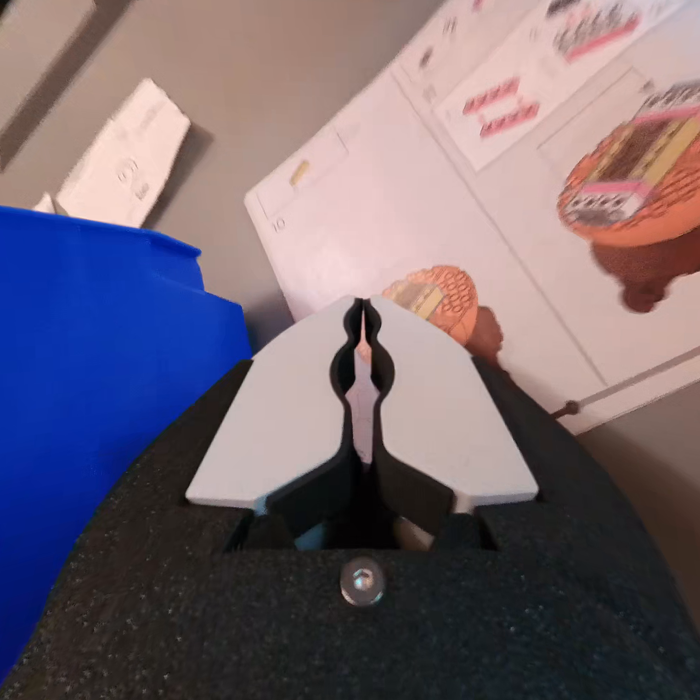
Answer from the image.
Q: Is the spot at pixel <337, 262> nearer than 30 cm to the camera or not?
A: yes
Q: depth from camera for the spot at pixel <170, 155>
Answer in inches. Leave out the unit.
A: 8.9
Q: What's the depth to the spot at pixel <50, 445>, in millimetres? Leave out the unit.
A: 97
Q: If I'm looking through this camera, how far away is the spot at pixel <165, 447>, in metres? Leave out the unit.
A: 0.076
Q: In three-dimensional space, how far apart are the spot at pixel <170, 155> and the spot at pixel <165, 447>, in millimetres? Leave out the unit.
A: 219
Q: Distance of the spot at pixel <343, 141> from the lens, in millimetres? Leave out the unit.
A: 177
